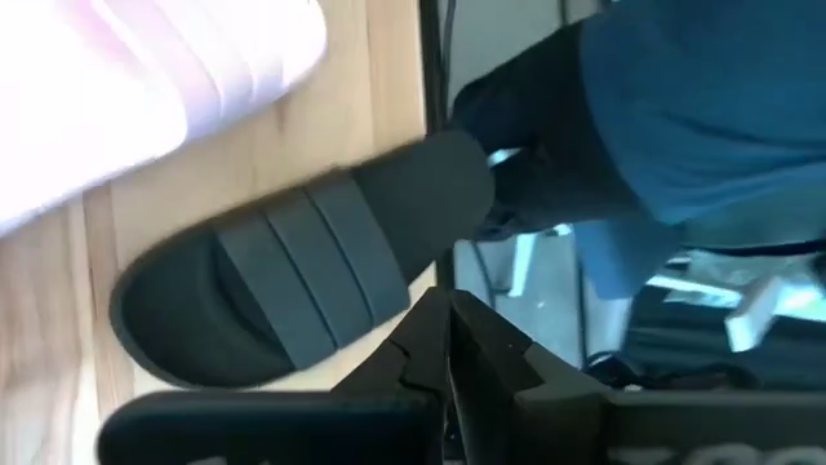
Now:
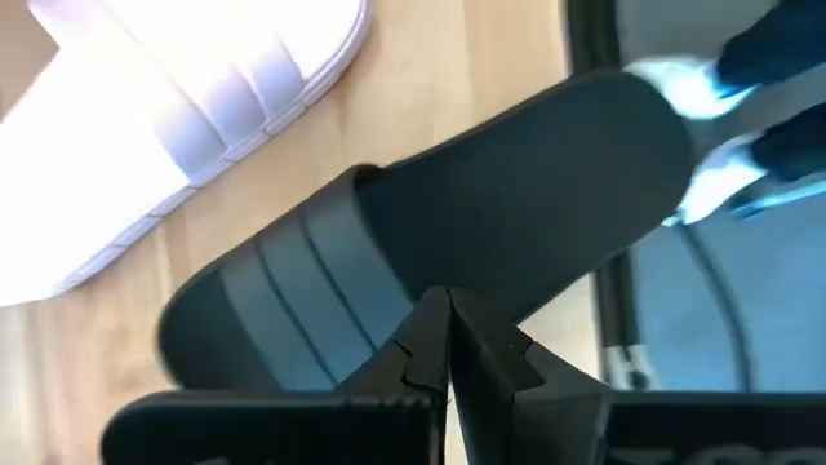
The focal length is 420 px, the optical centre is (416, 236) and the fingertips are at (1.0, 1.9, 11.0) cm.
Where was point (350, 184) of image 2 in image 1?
[350, 174]
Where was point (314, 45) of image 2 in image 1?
[290, 69]
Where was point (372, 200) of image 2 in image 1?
[365, 187]
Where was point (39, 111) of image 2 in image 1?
out of view
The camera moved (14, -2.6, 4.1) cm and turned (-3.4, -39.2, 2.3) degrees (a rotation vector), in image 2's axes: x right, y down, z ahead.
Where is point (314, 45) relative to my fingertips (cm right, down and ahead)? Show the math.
Same point in image 1: (290, 69)
Lens distortion: small
Without the rotation = (290, 69) rotated by (3.4, 39.2, -2.3) degrees = (583, 32)
Disparity in x = 583 − 314 = 269 px
Pixels from centre = 583 − 416 = 167 px
Depth = (focal length × move right − pixels from centre × move ahead) ÷ disparity = (420 × 14 − 167 × 4.1) ÷ 269 = (5880 − 684.7) ÷ 269 = 5195.3 ÷ 269 = 19.3 cm
Right of the camera = (x − centre x) × depth ÷ focal length = (314 − 416) × 19.3 ÷ 420 = -4.7 cm
Down from the camera = (y − centre y) × depth ÷ focal length = (45 − 236) × 19.3 ÷ 420 = -8.8 cm
From the fingertips = (right, down, depth) − fingertips = (-4.7, -8.8, 19.3) − (1.0, 1.9, 11.0) = (-5.7, -10.7, 8.3) cm
Is that point where the fingertips would close? no
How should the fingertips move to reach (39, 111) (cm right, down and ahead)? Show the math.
Same point in image 1: out of view, so can't triangulate
Depth by eye ≈ 22.7 cm
Right of the camera ≈ -20.7 cm
Down from the camera ≈ -6.8 cm
From the fingertips = (right, down, depth) − fingertips = (-20.7, -6.8, 22.7) − (1.0, 1.9, 11.0) = (-21.7, -8.7, 11.7) cm
Is that point where the fingertips would close? no
